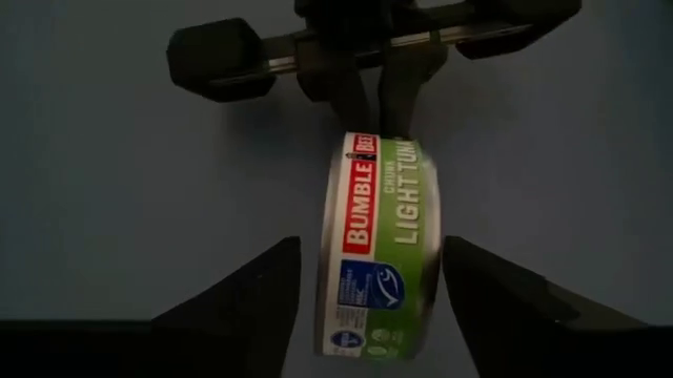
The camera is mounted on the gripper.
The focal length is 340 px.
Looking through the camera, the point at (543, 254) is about seventeen centimetres away.
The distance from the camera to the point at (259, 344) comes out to seven centimetres.
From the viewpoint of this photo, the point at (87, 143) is twenty-one centimetres away.
